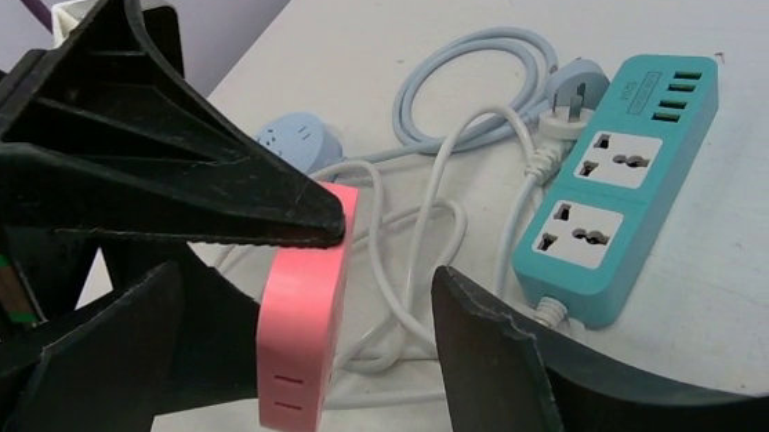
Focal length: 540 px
(1) If the gripper were lined up over the pink plug block at (x=301, y=311) but meant to reach the teal power strip, which way should it shift in the image, left or right?
Solution: right
(2) If the photo were cut vertically halfway between the teal power strip and the pink plug block at (x=301, y=311), would the pink plug block at (x=301, y=311) be on the left or right piece?
Solution: left
(3) If you crop this photo from the top edge downward, is the pink plug block at (x=301, y=311) the last of the two to be cut away, compared with the teal power strip?
Solution: yes
